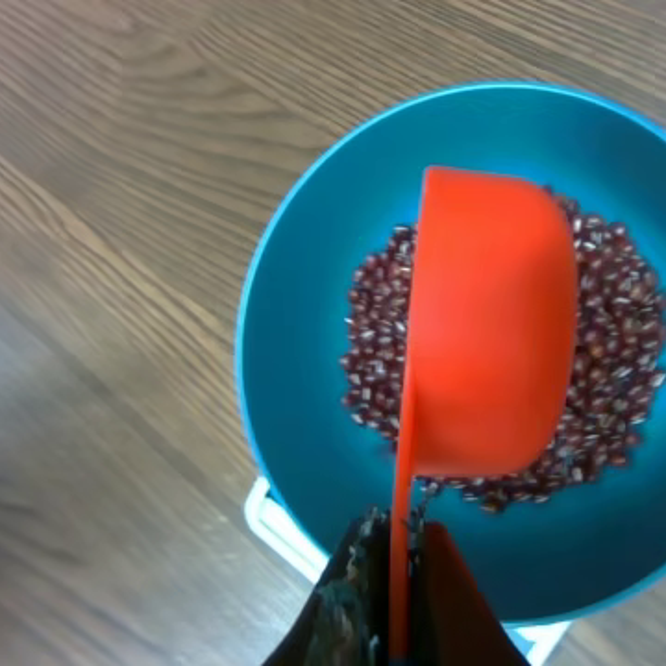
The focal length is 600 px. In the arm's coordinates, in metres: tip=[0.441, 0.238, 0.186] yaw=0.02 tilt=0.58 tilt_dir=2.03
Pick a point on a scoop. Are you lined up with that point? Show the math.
Scoop: pixel (494, 287)
Going straight down, the gripper lands at: (525, 443)
Offset right in the image ~ 0.014 m (measured in the arm's xy plane; from this camera angle, the point appears left of the landing spot)
Offset up in the image ~ 0.042 m
Image right, in the arm's axes = (cos(yaw), sin(yaw)) = (cos(0.02), sin(0.02)) = (1.000, 0.020)
Image up, in the arm's axes = (-sin(yaw), cos(yaw)) = (-0.020, 1.000)
Move = offset right * image right + offset up * image up = 0.014 * (1.000, 0.020) + 0.042 * (-0.020, 1.000) = (0.013, 0.042) m
New position = tip + move = (0.441, 0.238) + (0.013, 0.042) = (0.454, 0.280) m
Length of the move = sqrt(0.013**2 + 0.042**2) = 0.044 m
Lined up (within 0.02 m)? 0.044 >= 0.02, so no
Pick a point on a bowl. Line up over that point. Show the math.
Bowl: pixel (568, 554)
Going straight down, the gripper lands at: (525, 443)
Offset right in the image ~ 0.020 m
Offset up in the image ~ -0.029 m
Image right, in the arm's axes = (cos(yaw), sin(yaw)) = (cos(0.02), sin(0.02)) = (1.000, 0.020)
Image up, in the arm's axes = (-sin(yaw), cos(yaw)) = (-0.020, 1.000)
Move = offset right * image right + offset up * image up = 0.020 * (1.000, 0.020) + (-0.029) * (-0.020, 1.000) = (0.021, -0.029) m
New position = tip + move = (0.441, 0.238) + (0.021, -0.029) = (0.462, 0.209) m
Length of the move = sqrt(0.021**2 + (-0.029)**2) = 0.036 m
Lined up already (within 0.02 m)? 0.036 >= 0.02, so no
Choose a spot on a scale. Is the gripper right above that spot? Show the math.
Scale: pixel (259, 517)
Going straight down, the gripper lands at: (525, 443)
Offset right in the image ~ -0.130 m
Offset up in the image ~ -0.039 m
Image right, in the arm's axes = (cos(yaw), sin(yaw)) = (cos(0.02), sin(0.02)) = (1.000, 0.020)
Image up, in the arm's axes = (-sin(yaw), cos(yaw)) = (-0.020, 1.000)
Move = offset right * image right + offset up * image up = -0.130 * (1.000, 0.020) + (-0.039) * (-0.020, 1.000) = (-0.129, -0.042) m
New position = tip + move = (0.441, 0.238) + (-0.129, -0.042) = (0.312, 0.196) m
Length of the move = sqrt((-0.129)**2 + (-0.042)**2) = 0.136 m
Lined up (within 0.02 m)? 0.136 >= 0.02, so no
